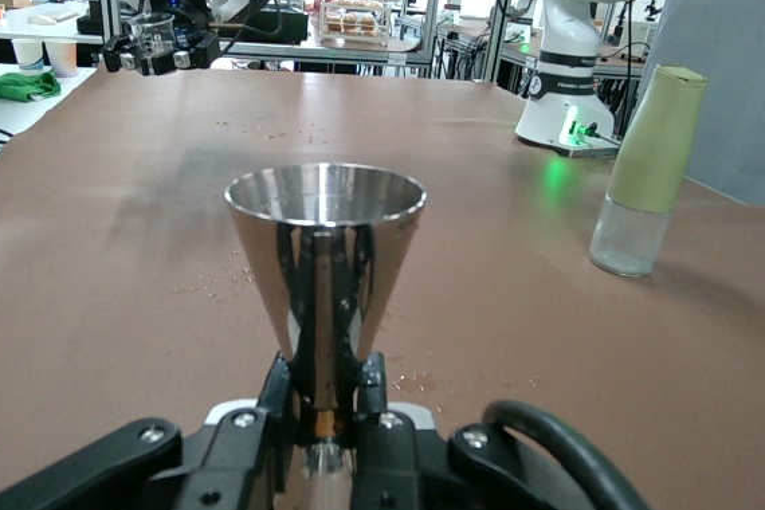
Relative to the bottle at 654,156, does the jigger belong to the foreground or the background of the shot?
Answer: The foreground
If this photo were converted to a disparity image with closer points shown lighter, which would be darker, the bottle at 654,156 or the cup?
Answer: The cup
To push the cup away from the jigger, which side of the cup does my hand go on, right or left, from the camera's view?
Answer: Right
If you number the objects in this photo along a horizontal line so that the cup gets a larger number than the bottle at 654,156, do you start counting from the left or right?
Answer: Right
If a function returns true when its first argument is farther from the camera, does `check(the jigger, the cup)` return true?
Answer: No
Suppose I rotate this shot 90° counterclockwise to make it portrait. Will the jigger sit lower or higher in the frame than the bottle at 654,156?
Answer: Lower
